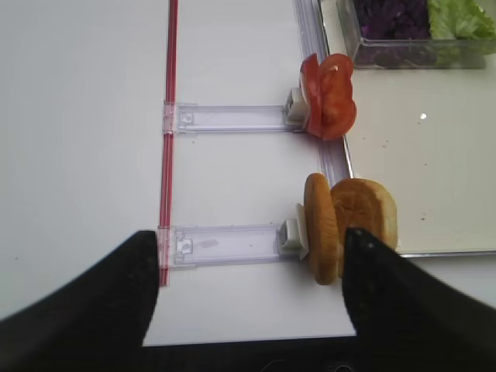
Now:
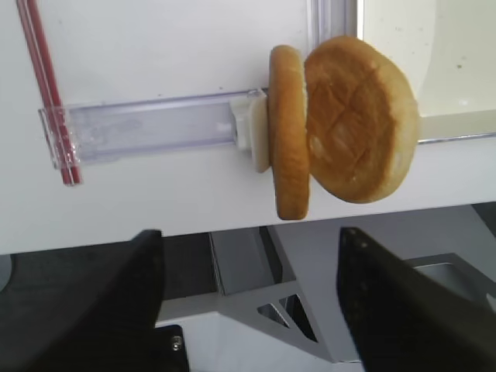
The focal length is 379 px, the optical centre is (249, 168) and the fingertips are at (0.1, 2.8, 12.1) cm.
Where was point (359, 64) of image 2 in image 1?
[355, 183]
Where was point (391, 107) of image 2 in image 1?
[376, 194]
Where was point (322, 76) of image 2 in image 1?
[336, 202]
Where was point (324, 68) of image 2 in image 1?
[336, 197]
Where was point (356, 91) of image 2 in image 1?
[356, 198]
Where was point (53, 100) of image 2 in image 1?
[166, 222]
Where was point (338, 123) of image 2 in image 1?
[350, 222]
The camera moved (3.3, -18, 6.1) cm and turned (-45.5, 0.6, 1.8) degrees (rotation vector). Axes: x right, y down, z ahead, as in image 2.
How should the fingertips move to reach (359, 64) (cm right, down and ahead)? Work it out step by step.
Same point in image 1: (355, 183)
Lens distortion: small
Corrected for the turn = (355, 183) rotated by (45.5, -0.6, -1.8) degrees = (384, -193)
Shift in y = -193 - 64 = -257 px
Pixels from centre = -193 - 168 = -361 px
Depth = (focal length * move down - pixels from centre * move ahead) / shift = (379 * (-18) - (-361) * 6.1) / (-257) = (-6822 - (-2202.1)) / (-257) = -4619.9 / (-257) = 18.0 cm
Right of the camera = (x - centre x) * depth / focal length = (359 - 249) * 18.0 / 379 = 5.2 cm
Down from the camera = (y - centre y) * depth / focal length = (64 - 168) * 18.0 / 379 = -4.9 cm
Offset = (right, down, depth) - fingertips = (5.2, -4.9, 18.0) - (0.1, 2.8, 12.1) = (5.1, -7.7, 5.9) cm
Between the fingers? no
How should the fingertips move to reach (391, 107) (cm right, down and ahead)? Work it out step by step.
Same point in image 1: (376, 194)
Lens distortion: small
Corrected for the turn = (376, 194) rotated by (45.5, -0.6, -1.8) degrees = (409, -174)
Shift in y = -174 - 107 = -281 px
Pixels from centre = -174 - 168 = -342 px
Depth = (focal length * move down - pixels from centre * move ahead) / shift = (379 * (-18) - (-342) * 6.1) / (-281) = (-6822 - (-2086.2)) / (-281) = -4735.8 / (-281) = 16.9 cm
Right of the camera = (x - centre x) * depth / focal length = (391 - 249) * 16.9 / 379 = 6.3 cm
Down from the camera = (y - centre y) * depth / focal length = (107 - 168) * 16.9 / 379 = -2.7 cm
Offset = (right, down, depth) - fingertips = (6.3, -2.7, 16.9) - (0.1, 2.8, 12.1) = (6.2, -5.5, 4.8) cm
Between the fingers? no
